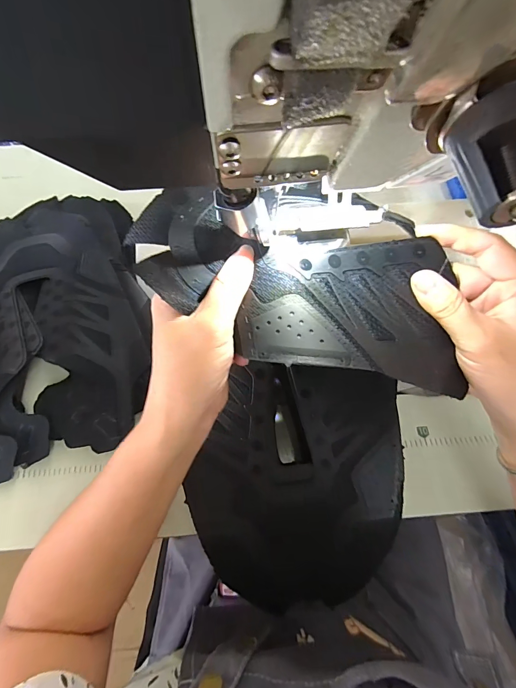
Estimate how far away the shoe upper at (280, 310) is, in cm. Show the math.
Opposite edges: (134, 268), (449, 336)
Actual size ≈ 20.1 cm
Apparent size = √((449 − 134)² + (336 − 268)²) = 322 px
Focal length ≈ 340 px
Distance from the camera = focal length × actual size ÷ apparent size = 340 × 20.1 ÷ 322 = 21.2 cm
